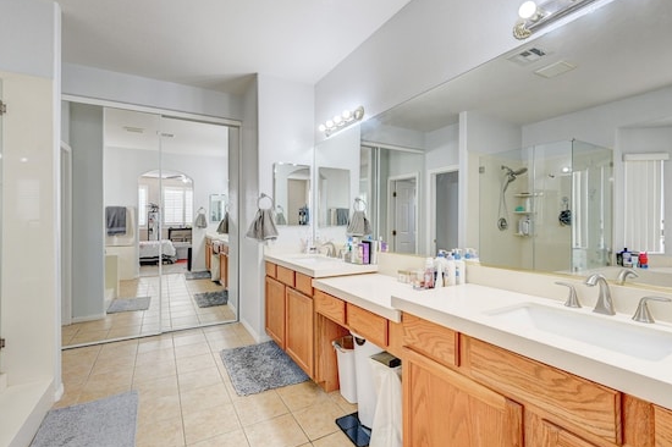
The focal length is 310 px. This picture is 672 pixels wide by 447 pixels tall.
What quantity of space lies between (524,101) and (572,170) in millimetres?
395

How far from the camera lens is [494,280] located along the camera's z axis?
1.56 meters

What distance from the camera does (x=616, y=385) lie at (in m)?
0.71

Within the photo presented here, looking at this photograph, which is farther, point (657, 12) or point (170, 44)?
point (170, 44)

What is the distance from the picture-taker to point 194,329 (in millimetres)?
3406

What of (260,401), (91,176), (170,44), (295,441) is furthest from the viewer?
(91,176)

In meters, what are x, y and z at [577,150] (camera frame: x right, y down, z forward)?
(0.98, -0.30, 1.27)

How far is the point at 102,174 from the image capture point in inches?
136

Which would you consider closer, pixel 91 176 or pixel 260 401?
pixel 260 401

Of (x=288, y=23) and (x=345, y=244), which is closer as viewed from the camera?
(x=288, y=23)

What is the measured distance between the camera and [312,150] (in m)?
3.29

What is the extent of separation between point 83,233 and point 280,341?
2668mm

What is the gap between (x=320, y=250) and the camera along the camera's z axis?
3044mm

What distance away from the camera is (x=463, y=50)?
1695 mm

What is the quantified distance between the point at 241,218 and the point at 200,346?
1376 millimetres

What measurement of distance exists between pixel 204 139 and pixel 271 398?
310 cm

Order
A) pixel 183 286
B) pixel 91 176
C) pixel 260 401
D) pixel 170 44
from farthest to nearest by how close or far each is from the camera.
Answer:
1. pixel 183 286
2. pixel 91 176
3. pixel 170 44
4. pixel 260 401

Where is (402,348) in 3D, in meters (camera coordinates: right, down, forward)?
(0.28, 0.54, 1.32)

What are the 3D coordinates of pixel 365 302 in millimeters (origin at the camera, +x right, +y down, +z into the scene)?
(144, 386, 1512)

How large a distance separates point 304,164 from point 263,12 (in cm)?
138

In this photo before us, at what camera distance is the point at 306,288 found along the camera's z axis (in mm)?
2181

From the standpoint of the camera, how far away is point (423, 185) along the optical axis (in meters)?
2.00

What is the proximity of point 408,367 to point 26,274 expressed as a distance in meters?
2.46
